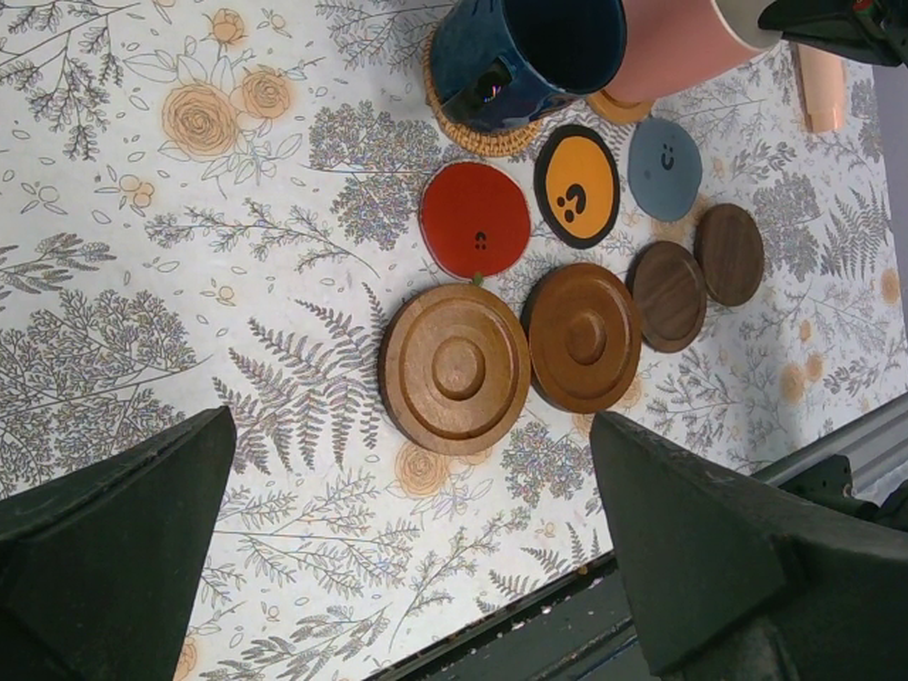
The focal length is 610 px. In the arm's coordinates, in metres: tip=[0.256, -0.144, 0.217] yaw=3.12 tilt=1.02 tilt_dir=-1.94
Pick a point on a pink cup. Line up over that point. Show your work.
Pink cup: pixel (693, 36)
Going straight down, the gripper lands at: (230, 399)
Gap right in the image ≈ 0.251 m
Gap up in the image ≈ 0.223 m
Image right, in the arm's axes = (cos(yaw), sin(yaw)) = (cos(3.12), sin(3.12)) = (-1.000, 0.022)
Image up, in the arm's axes = (-sin(yaw), cos(yaw)) = (-0.022, -1.000)
Move = gap right * image right + gap up * image up = 0.251 * (-1.000, 0.022) + 0.223 * (-0.022, -1.000) = (-0.256, -0.217) m
New position = tip + move = (0.256, -0.144) + (-0.256, -0.217) = (0.000, -0.361) m
Length of the move = sqrt((-0.256)^2 + (-0.217)^2) = 0.336 m
Lined up to begin with (within 0.02 m)? 0.336 >= 0.02, so no
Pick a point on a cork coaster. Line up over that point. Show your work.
Cork coaster: pixel (488, 145)
Going straight down, the gripper lands at: (230, 399)
Gap right in the image ≈ 0.163 m
Gap up in the image ≈ 0.169 m
Image right, in the arm's axes = (cos(yaw), sin(yaw)) = (cos(3.12), sin(3.12)) = (-1.000, 0.022)
Image up, in the arm's axes = (-sin(yaw), cos(yaw)) = (-0.022, -1.000)
Move = gap right * image right + gap up * image up = 0.163 * (-1.000, 0.022) + 0.169 * (-0.022, -1.000) = (-0.167, -0.165) m
New position = tip + move = (0.256, -0.144) + (-0.167, -0.165) = (0.089, -0.309) m
Length of the move = sqrt((-0.167)^2 + (-0.165)^2) = 0.235 m
Lined up to begin with (within 0.02 m)? 0.235 >= 0.02, so no
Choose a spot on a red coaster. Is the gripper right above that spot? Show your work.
Red coaster: pixel (475, 223)
Going straight down, the gripper lands at: (230, 399)
Gap right in the image ≈ 0.156 m
Gap up in the image ≈ 0.115 m
Image right, in the arm's axes = (cos(yaw), sin(yaw)) = (cos(3.12), sin(3.12)) = (-1.000, 0.022)
Image up, in the arm's axes = (-sin(yaw), cos(yaw)) = (-0.022, -1.000)
Move = gap right * image right + gap up * image up = 0.156 * (-1.000, 0.022) + 0.115 * (-0.022, -1.000) = (-0.159, -0.112) m
New position = tip + move = (0.256, -0.144) + (-0.159, -0.112) = (0.097, -0.256) m
Length of the move = sqrt((-0.159)^2 + (-0.112)^2) = 0.194 m
Lined up (within 0.02 m)? 0.194 >= 0.02, so no
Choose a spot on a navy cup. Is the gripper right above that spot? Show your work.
Navy cup: pixel (488, 56)
Going straight down, the gripper lands at: (230, 399)
Gap right in the image ≈ 0.115 m
Gap up in the image ≈ 0.186 m
Image right, in the arm's axes = (cos(yaw), sin(yaw)) = (cos(3.12), sin(3.12)) = (-1.000, 0.022)
Image up, in the arm's axes = (-sin(yaw), cos(yaw)) = (-0.022, -1.000)
Move = gap right * image right + gap up * image up = 0.115 * (-1.000, 0.022) + 0.186 * (-0.022, -1.000) = (-0.119, -0.183) m
New position = tip + move = (0.256, -0.144) + (-0.119, -0.183) = (0.137, -0.327) m
Length of the move = sqrt((-0.119)^2 + (-0.183)^2) = 0.218 m
Lined up (within 0.02 m)? 0.218 >= 0.02, so no
